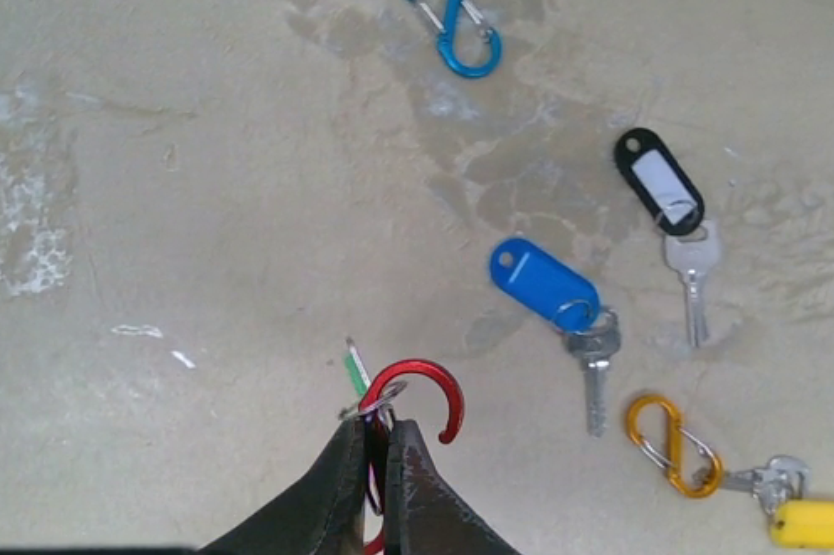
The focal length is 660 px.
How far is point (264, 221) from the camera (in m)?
0.24
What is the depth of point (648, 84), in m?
0.27
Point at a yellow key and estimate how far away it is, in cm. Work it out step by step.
Position in the image: (806, 522)
Edge pixels: (820, 546), (822, 501)
Size in pixels = sqrt((822 - 820)**2 + (546 - 501)**2) = 45 px
Actual size ~ 2.0 cm
Depth = focal length * actual size / size in pixels = 660 * 2.0 / 45 = 29.3 cm
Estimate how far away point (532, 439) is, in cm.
26.2
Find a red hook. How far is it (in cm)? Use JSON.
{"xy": [414, 365], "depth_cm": 15.1}
